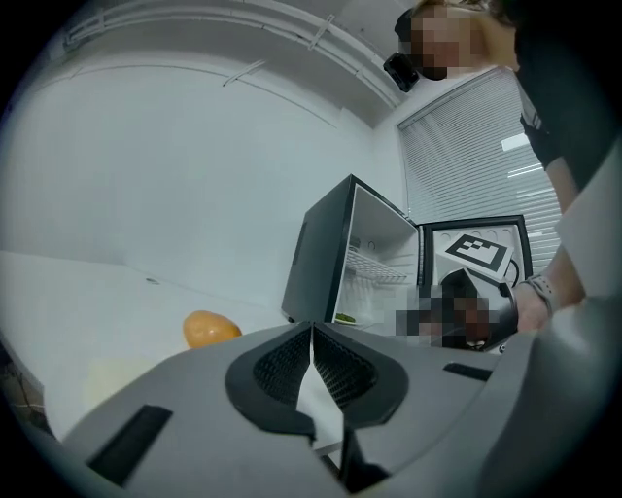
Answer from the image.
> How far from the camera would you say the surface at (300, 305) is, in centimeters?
43.2cm.
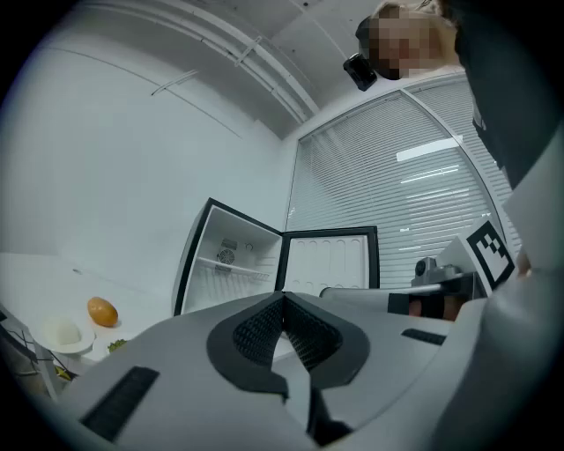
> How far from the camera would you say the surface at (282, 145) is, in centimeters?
150.2cm.
